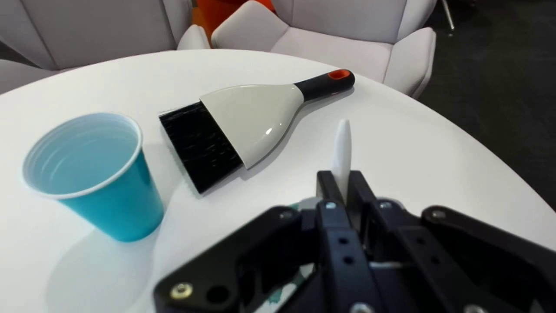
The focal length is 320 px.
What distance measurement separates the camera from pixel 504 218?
0.348 m

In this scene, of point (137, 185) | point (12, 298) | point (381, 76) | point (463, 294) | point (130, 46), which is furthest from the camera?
point (130, 46)

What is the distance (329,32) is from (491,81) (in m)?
1.062

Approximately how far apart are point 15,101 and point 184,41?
1.762 ft

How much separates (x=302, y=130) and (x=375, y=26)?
0.831 m

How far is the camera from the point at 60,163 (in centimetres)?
29.7

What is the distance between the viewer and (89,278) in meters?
0.321

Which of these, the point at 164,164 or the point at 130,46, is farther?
the point at 130,46

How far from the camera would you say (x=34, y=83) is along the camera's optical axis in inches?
20.41

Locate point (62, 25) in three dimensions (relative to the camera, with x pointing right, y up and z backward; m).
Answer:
(-0.676, 0.409, -0.990)

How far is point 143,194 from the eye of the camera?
0.305 metres

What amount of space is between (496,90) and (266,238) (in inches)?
75.76

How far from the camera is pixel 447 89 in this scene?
165.0cm

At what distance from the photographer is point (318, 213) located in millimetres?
123

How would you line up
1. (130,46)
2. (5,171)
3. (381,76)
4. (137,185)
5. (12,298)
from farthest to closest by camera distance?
(130,46)
(381,76)
(5,171)
(12,298)
(137,185)

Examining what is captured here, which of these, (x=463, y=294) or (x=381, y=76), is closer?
(x=463, y=294)

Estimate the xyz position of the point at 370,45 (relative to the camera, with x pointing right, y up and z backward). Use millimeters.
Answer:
(312, 385, -1101)

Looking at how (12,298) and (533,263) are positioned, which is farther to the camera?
(12,298)

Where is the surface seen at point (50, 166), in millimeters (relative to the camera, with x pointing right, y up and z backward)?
(-208, -8, -288)

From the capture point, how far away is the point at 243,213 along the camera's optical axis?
36.3 cm

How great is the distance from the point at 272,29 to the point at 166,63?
2.105ft

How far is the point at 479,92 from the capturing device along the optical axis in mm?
1623

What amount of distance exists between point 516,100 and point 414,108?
1504 mm
